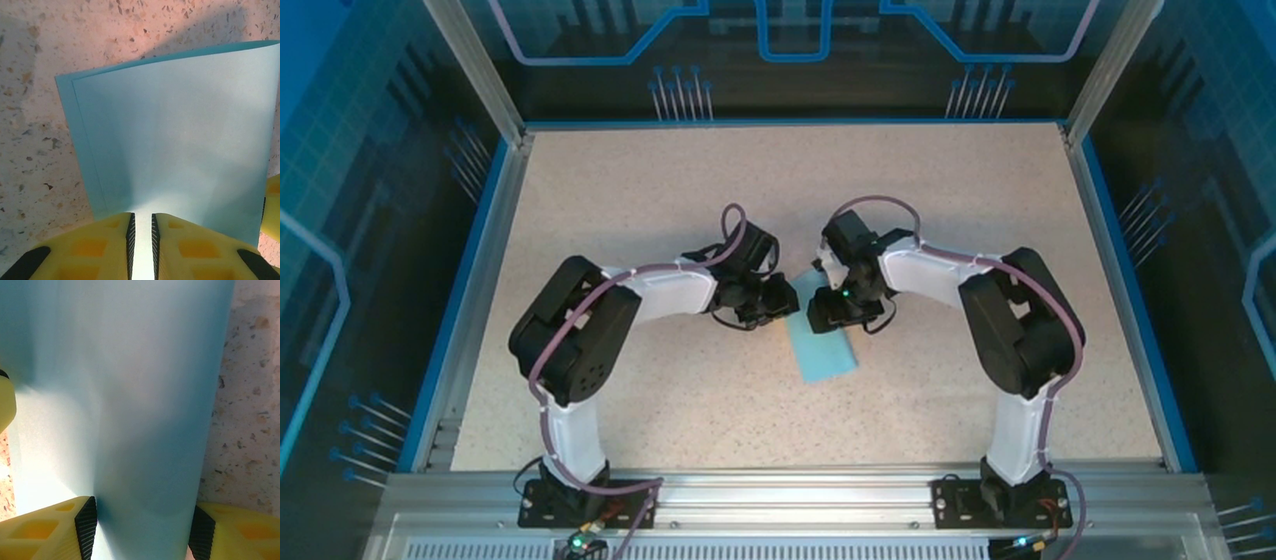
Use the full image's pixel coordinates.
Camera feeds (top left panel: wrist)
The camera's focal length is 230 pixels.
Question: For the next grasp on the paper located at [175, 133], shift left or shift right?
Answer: right

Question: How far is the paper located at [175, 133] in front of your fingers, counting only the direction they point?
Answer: 2.3 centimetres

